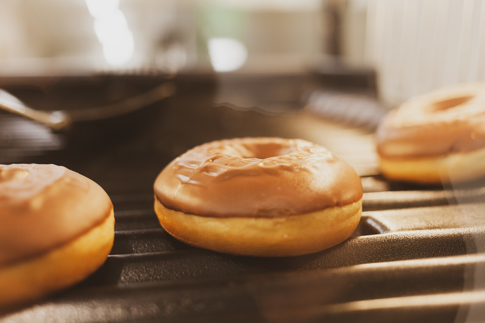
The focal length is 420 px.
Under 30 centimeters from the camera, the chocolate glazed donut at pixel (258, 197)? Answer: Yes
Is pixel (129, 274) less than 30 centimeters away from where the picture was taken? Answer: Yes
Now find how far the chocolate glazed donut at pixel (258, 197) is from pixel (219, 241). I need it in cm. Just the number. Answer: 2.6
What's the camera's distance to pixel (219, 241)? I need it in cm. Just the number. Answer: 18.1
Give me the range from the camera to pixel (222, 191). I need it in cm. Just the number. Answer: 17.9
In this picture, how far from the camera is pixel (204, 209)? I need it in cm. Just the number. Answer: 17.9
